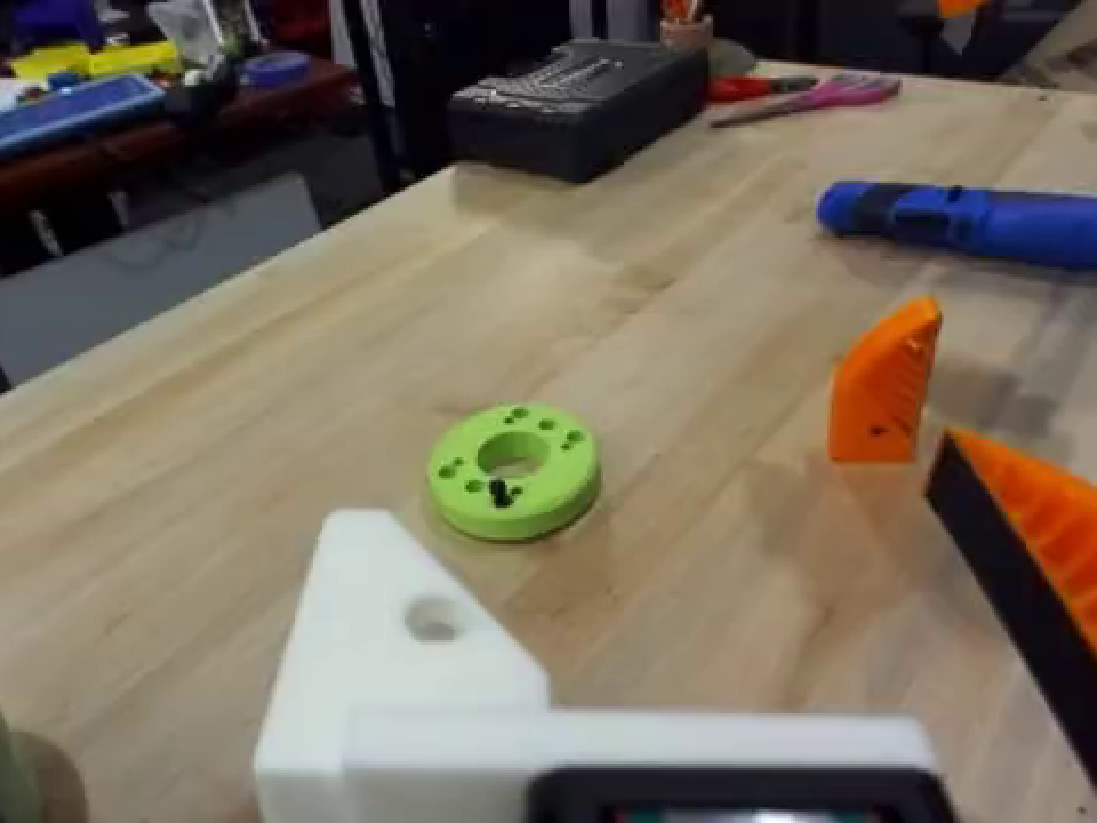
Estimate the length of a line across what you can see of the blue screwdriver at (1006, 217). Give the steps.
True span ≈ 4.2 cm
Endpoints: (1004, 257), (1008, 193)
Apparent span = √((1008 - 1004)² + (257 - 193)²) = 64 px
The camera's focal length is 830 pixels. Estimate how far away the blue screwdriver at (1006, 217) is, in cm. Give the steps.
Distance = focal length · true span / apparent span = 830 · 4.2 / 64 = 54.5 cm
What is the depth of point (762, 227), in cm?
64.9
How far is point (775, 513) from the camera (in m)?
0.41
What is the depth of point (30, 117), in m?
1.35
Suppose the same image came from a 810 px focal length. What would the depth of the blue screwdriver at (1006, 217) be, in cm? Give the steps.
Distance = focal length · true span / apparent span = 810 · 4.2 / 64 = 53.2 cm
